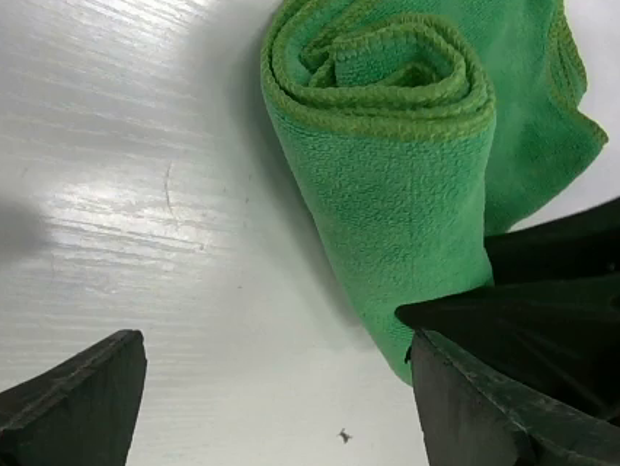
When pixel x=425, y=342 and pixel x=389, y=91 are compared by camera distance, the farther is pixel x=389, y=91.
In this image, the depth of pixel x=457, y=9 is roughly 21.8 centimeters.
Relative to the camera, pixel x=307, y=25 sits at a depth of 18.3 centimeters.
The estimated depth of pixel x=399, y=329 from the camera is 22.0 centimeters.
